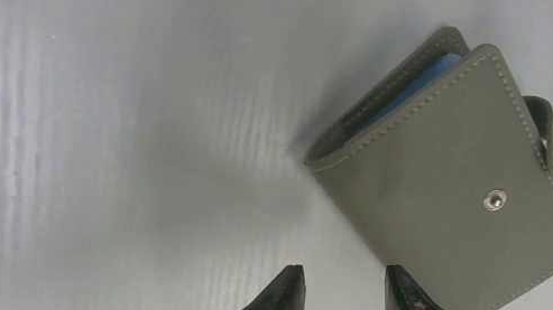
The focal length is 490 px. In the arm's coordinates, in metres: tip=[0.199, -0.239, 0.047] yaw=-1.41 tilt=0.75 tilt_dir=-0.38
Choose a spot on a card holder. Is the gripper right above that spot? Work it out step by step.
Card holder: at (435, 166)
Spot straight below the gripper: (298, 239)
Offset right in the picture ≈ 0.041 m
Offset up in the picture ≈ 0.030 m
Picture right, in the arm's axes = (cos(yaw), sin(yaw)) = (cos(-1.41), sin(-1.41)) = (0.160, -0.987)
Picture up, in the arm's axes = (-sin(yaw), cos(yaw)) = (0.987, 0.160)
Move = offset right × picture right + offset up × picture up = 0.041 × (0.160, -0.987) + 0.030 × (0.987, 0.160) = (0.036, -0.036) m
Target = tip + move = (0.199, -0.239) + (0.036, -0.036) = (0.235, -0.275) m
Distance to move = √(0.036² + (-0.036)²) = 0.051 m
Lined up (within 0.02 m)? 0.051 ≥ 0.02, so no
